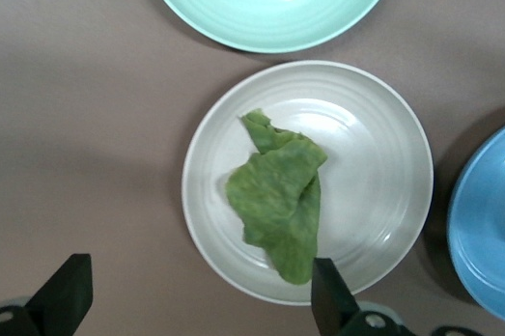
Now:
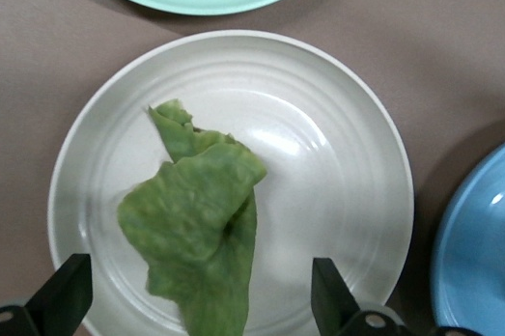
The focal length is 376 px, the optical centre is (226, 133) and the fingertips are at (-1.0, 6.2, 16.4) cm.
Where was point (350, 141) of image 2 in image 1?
[385, 131]
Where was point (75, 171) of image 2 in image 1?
[195, 162]
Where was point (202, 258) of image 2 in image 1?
[285, 217]
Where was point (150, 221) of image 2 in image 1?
[247, 194]
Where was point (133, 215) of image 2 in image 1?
[236, 190]
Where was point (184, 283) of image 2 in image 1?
[271, 234]
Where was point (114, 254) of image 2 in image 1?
[221, 217]
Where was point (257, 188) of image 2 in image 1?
[319, 168]
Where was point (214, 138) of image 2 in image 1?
[290, 136]
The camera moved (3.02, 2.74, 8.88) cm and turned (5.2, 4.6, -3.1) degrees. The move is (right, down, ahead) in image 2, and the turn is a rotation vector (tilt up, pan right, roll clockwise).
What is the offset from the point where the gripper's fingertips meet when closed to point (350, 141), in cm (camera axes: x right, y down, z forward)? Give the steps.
In image 1: (385, 131)
Lens distortion: small
With the camera's turn undone = (385, 131) rotated by (-5.2, -4.6, 3.1) degrees = (350, 172)
Parallax in y = 172 − 141 = 31 px
Pixels from centre = 172 − 133 = 39 px
Depth = (focal length × move down − pixels from centre × move ahead) / parallax = (376 × 2.74 − 39 × 8.88) / 31 = (1030.24 − 346.32) / 31 = 683.92 / 31 = 22.1 cm
Right of the camera = (x − centre x) × depth / focal length = (350 − 226) × 22.1 / 376 = 7.3 cm
Down from the camera = (y − centre y) × depth / focal length = (141 − 133) × 22.1 / 376 = 0.5 cm
From the fingertips = (right, down, depth) − fingertips = (7.3, 0.5, 22.1) − (-1.0, 6.2, 16.4) = (8.3, -5.7, 5.7) cm
Would the fingertips close on that exact spot? no
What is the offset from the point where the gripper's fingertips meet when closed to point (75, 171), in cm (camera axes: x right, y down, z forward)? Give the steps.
In image 1: (195, 162)
Lens distortion: small
With the camera's turn undone = (195, 162) rotated by (-5.2, -4.6, 3.1) degrees = (161, 195)
Parallax in x = 161 − 75 = 86 px
Pixels from centre = 161 − 226 = -65 px
Depth = (focal length × move right − pixels from centre × move ahead) / parallax = (376 × 3.02 − (-65) × 8.88) / 86 = (1135.52 − (-577.2)) / 86 = 1712.72 / 86 = 19.9 cm
Right of the camera = (x − centre x) × depth / focal length = (75 − 226) × 19.9 / 376 = -8.0 cm
Down from the camera = (y − centre y) × depth / focal length = (171 − 133) × 19.9 / 376 = 2.0 cm
From the fingertips = (right, down, depth) − fingertips = (-8.0, 2.0, 19.9) − (-1.0, 6.2, 16.4) = (-7.0, -4.2, 3.5) cm
Would the fingertips close on that exact spot? no
